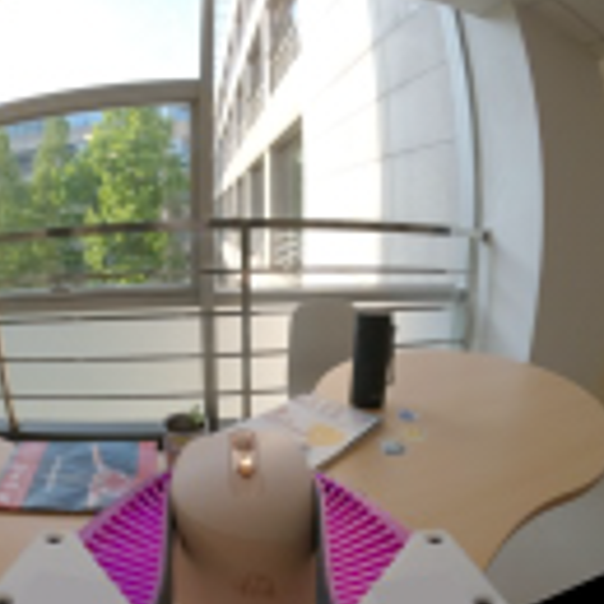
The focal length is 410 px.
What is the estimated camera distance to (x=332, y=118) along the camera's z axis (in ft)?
7.291

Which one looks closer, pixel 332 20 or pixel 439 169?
pixel 332 20

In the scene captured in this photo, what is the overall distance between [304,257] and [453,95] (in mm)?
1486

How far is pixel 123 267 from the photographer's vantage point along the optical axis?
6.246 ft

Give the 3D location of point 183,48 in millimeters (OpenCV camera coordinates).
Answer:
(-555, -1322, 1738)

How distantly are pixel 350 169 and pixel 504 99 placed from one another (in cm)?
104.0

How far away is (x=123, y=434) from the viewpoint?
1.897 meters

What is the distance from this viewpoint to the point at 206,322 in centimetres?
197.6

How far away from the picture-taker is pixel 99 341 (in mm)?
1892

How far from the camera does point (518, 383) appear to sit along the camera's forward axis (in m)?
1.031

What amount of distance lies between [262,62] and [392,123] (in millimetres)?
912

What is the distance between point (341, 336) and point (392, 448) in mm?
945

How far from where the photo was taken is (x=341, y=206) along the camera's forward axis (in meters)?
2.302

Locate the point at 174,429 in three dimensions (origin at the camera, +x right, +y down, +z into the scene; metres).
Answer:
(-0.197, 0.200, 0.593)

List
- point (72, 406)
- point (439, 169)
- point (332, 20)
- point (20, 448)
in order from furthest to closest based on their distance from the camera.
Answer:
point (439, 169)
point (332, 20)
point (72, 406)
point (20, 448)

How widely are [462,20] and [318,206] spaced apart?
1.627m

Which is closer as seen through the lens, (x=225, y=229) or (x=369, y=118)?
(x=225, y=229)

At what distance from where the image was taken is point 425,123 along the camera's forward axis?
94.44 inches

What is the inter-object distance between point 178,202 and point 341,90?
47.26 inches

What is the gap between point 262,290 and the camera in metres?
2.091

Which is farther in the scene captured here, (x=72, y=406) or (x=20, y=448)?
(x=72, y=406)

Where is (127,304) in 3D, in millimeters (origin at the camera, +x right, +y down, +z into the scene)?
(-878, 5, 1933)

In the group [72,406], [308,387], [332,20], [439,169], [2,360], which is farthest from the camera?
[439,169]
